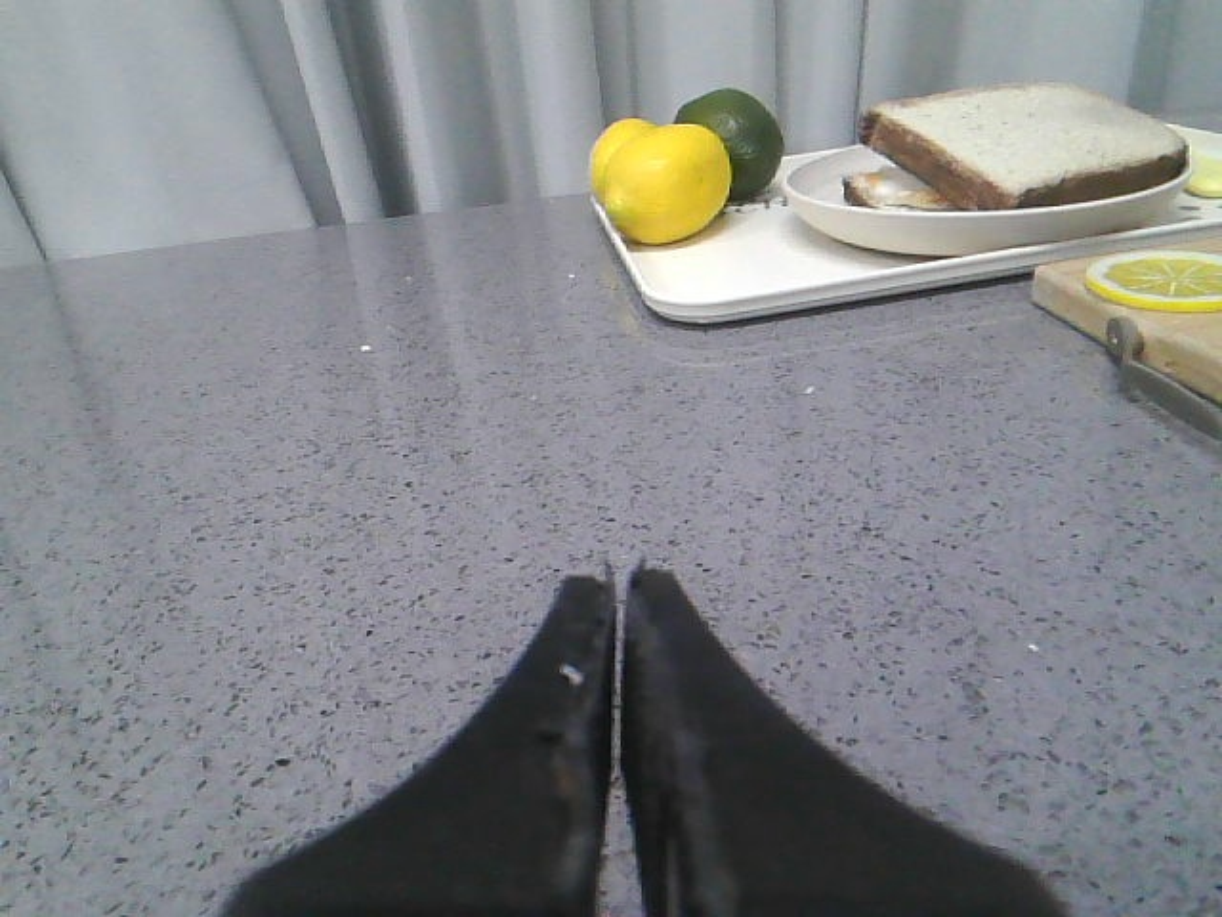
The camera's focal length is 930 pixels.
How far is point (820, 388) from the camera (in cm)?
34.2
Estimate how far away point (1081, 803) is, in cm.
17.6
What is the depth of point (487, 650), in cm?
23.5
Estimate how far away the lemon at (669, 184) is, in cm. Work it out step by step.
Actual span ≈ 7.1 cm
Endpoints: (602, 184), (728, 184)
Span in pixels = 728 − 602 = 126 px
Distance from the camera = focal length × actual span ÷ span in pixels = 930 × 7.1 ÷ 126 = 52.4 cm
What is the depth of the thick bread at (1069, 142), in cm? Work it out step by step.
Actual span ≈ 14.4 cm
Endpoints: (886, 154), (1177, 135)
Span in pixels = √((1177 − 886)² + (154 − 135)²) = 292 px
Distance from the camera = focal length × actual span ÷ span in pixels = 930 × 14.4 ÷ 292 = 45.9 cm
